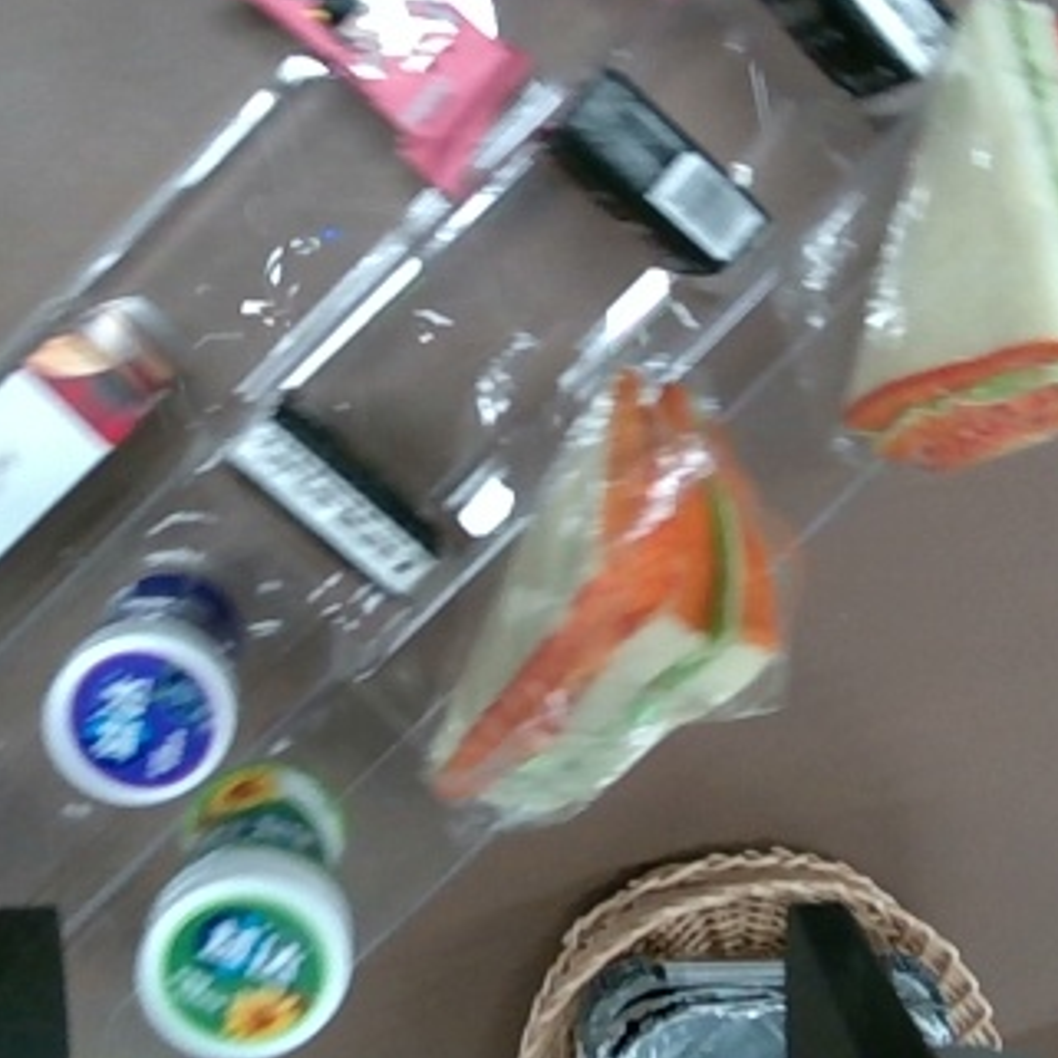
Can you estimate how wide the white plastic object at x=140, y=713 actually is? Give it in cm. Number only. 5.6
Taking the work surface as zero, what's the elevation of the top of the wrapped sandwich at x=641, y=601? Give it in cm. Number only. 25.8
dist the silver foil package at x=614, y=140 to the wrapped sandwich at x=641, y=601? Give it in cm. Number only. 16.0
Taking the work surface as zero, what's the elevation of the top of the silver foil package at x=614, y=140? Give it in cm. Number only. 14.3
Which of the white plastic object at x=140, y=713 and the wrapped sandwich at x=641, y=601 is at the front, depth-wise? wrapped sandwich
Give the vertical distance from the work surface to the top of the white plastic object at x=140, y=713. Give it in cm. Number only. 17.1
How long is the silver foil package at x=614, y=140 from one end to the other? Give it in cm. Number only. 7.2
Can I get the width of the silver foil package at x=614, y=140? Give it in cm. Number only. 3.2
